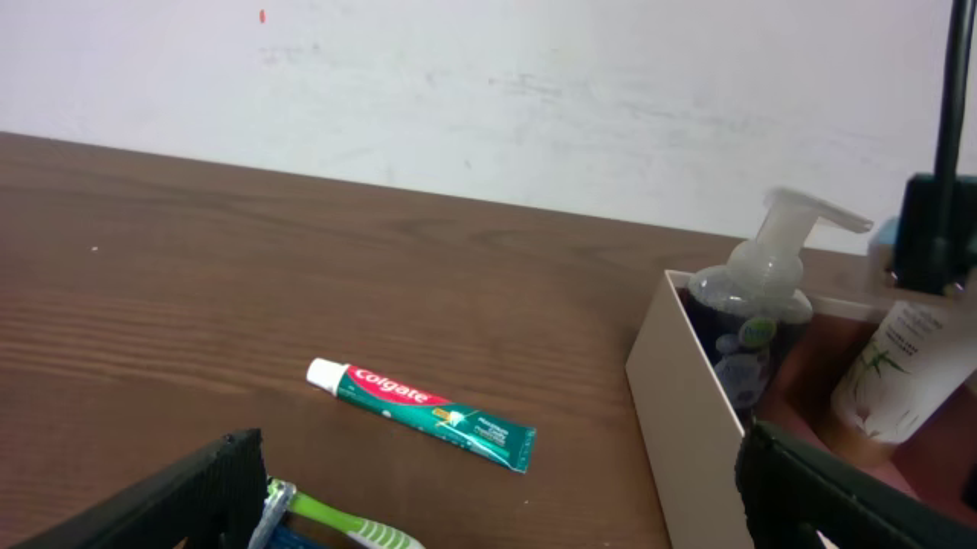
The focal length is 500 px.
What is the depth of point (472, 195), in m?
0.612
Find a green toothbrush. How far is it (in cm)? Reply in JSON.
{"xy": [341, 520], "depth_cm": 24.0}
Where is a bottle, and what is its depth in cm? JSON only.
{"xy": [748, 307], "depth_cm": 28.9}
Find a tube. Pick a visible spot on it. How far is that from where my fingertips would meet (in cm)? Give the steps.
Where the fingertips would meet: at (487, 450), depth ≈ 9.5 cm
Tube: at (449, 420), depth ≈ 29.8 cm
Forward = object depth − fingertip depth = 29.8 − 9.5 = 20.3 cm
Right of the fingertips ≈ -2.5 cm
Down from the fingertips ≈ 5.3 cm
Total distance = √(forward² + right² + down²) = √(20.3² + (-2.5)² + 5.3²) = 21.1 cm
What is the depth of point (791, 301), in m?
0.281
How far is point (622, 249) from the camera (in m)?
0.567
